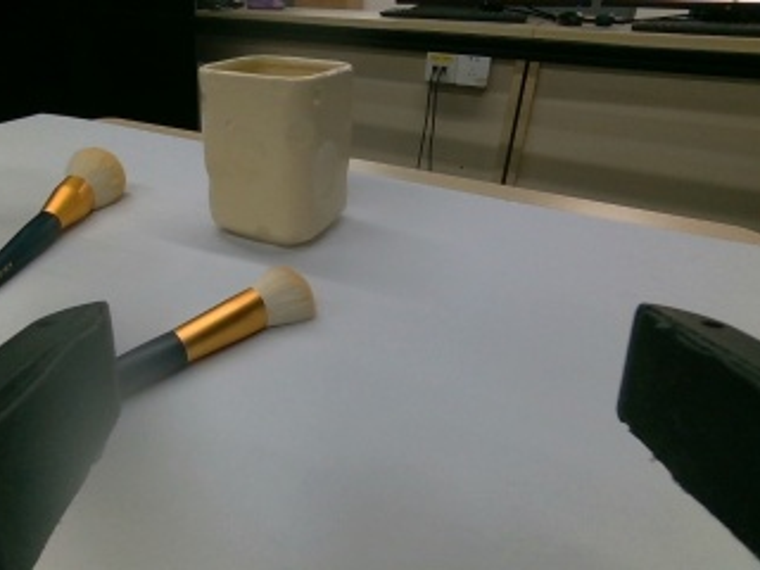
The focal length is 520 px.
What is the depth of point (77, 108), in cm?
131.2
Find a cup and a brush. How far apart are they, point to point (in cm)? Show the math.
Cup: pixel (276, 98), depth ≈ 29.3 cm
Brush: pixel (89, 191), depth ≈ 37.8 cm
Offset in the image plane ≈ 15.0 cm
Depth offset = 37.8 - 29.3 = 8.5 cm
Total distance = √(offset in the image plane² + depth offset²) = √(15.0² + 8.5²) = 17.2 cm
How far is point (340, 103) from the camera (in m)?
0.329
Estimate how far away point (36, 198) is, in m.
0.415
